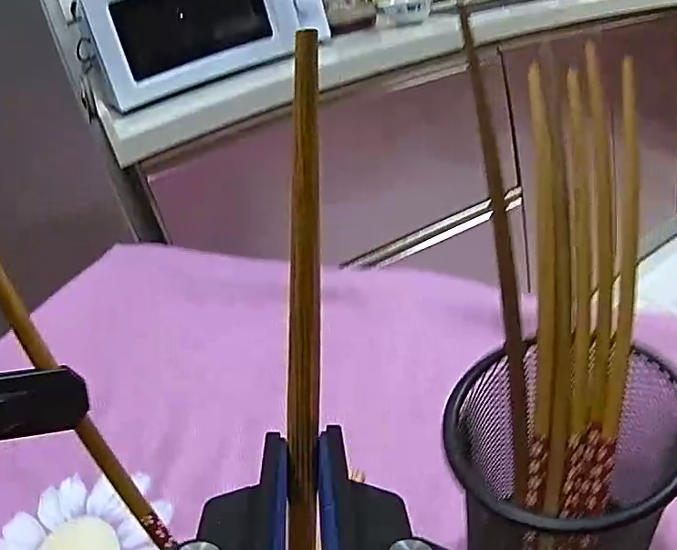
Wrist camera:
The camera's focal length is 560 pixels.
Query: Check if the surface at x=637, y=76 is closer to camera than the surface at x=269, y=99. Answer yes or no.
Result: no
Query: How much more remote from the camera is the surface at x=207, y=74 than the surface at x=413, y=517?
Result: 0.709 meters
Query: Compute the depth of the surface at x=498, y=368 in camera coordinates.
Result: 0.195 meters
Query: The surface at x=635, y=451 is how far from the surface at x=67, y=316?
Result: 0.477 meters
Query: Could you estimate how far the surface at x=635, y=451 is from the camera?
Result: 0.178 meters
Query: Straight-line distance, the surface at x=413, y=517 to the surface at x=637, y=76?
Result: 1.386 meters
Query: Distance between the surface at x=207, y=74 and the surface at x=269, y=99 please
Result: 0.196 meters
